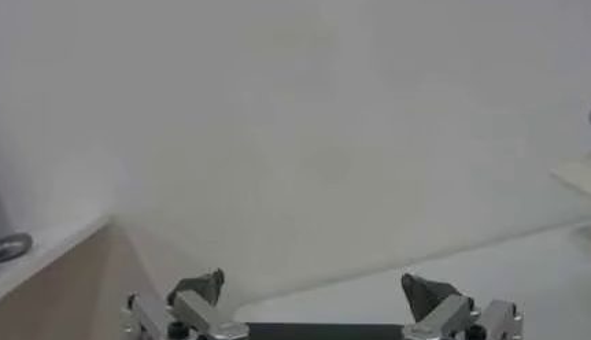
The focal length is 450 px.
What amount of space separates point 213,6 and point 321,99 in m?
0.198

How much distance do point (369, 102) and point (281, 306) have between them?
328 mm

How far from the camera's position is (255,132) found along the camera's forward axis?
66.3 cm

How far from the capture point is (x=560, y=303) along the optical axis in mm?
487

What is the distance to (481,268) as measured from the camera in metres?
0.605

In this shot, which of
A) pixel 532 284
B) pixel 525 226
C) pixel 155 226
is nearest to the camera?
pixel 532 284

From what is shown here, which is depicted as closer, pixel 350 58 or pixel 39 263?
pixel 39 263

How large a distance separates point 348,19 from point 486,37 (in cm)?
18.6

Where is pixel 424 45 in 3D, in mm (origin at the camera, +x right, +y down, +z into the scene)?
(176, -169, 618)

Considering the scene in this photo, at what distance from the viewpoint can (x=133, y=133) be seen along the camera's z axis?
2.228 feet

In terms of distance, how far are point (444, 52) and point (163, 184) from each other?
0.451m

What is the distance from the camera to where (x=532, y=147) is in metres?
0.634

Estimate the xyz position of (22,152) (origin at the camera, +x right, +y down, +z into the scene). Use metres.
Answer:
(-0.426, -0.027, 0.701)

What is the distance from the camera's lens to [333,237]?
687 millimetres

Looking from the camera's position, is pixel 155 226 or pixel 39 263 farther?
pixel 155 226

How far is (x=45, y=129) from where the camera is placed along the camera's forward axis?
68.9 cm

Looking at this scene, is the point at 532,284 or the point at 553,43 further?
the point at 553,43

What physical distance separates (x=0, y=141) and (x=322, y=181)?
0.505m

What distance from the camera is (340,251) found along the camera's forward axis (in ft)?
2.266

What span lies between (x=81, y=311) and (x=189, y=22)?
51.1cm

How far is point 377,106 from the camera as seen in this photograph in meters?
0.640

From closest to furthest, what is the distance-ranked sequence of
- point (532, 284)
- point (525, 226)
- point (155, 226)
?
point (532, 284) < point (525, 226) < point (155, 226)

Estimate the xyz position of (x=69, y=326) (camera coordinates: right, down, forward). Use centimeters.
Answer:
(-38.9, 27.0, 76.9)
